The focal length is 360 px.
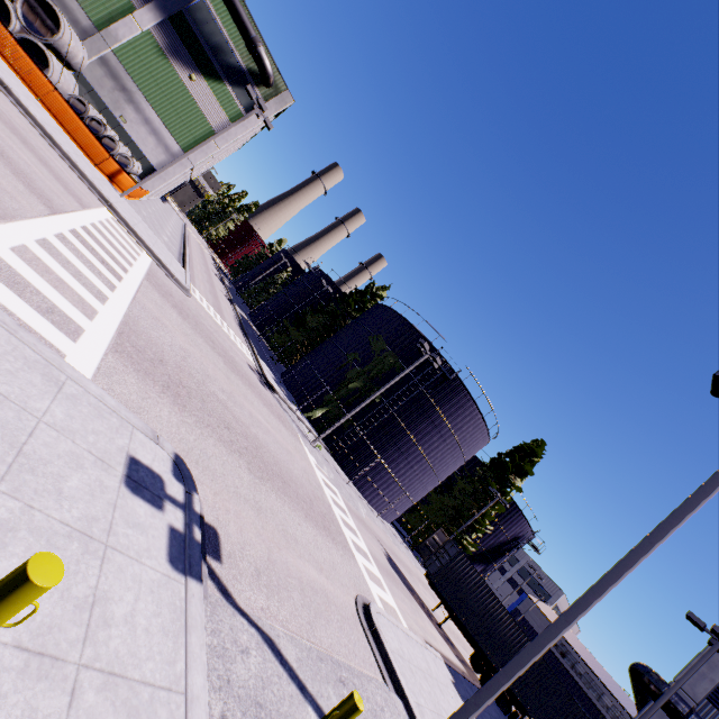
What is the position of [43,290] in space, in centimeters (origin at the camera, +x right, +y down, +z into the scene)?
(-623, -136, 708)

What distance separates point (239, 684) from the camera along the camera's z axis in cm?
466

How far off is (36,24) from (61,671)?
106 ft

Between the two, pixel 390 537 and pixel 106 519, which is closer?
pixel 106 519

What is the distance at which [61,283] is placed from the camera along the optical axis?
793cm

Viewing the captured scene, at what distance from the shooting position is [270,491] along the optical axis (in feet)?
35.9

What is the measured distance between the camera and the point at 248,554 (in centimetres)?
733

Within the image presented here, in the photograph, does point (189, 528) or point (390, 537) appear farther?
point (390, 537)

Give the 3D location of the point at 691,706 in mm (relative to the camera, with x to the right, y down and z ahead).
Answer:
(14263, 14890, 15445)

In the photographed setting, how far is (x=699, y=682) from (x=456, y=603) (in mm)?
10479

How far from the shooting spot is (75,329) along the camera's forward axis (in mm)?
7184

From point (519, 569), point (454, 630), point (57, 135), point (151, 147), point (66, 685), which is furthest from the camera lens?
point (519, 569)

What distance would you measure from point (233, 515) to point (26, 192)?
33.3 ft

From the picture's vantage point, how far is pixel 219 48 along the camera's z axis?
27078 mm

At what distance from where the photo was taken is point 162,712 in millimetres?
3393

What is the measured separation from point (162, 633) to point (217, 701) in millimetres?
1125

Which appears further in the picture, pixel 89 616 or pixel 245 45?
pixel 245 45

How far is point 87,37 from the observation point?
2406cm

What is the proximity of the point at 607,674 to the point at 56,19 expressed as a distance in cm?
9501

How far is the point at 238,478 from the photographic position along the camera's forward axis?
9.49m

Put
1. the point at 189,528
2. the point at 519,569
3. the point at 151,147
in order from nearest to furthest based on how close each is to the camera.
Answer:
the point at 189,528 → the point at 151,147 → the point at 519,569

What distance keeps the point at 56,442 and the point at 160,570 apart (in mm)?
2050

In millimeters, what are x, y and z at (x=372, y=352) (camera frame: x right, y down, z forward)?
(1119, -632, 31125)
